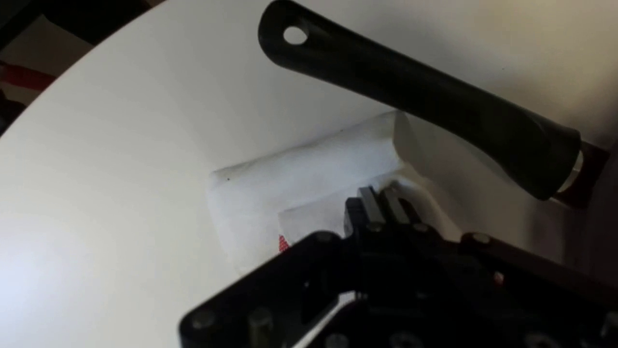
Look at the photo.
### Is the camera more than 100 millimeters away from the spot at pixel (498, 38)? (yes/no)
yes

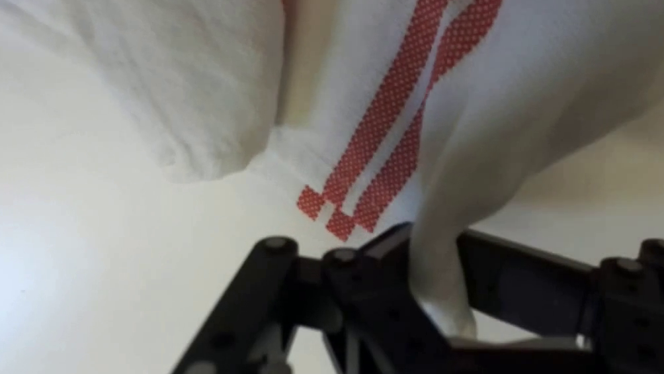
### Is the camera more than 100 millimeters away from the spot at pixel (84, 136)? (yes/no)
yes

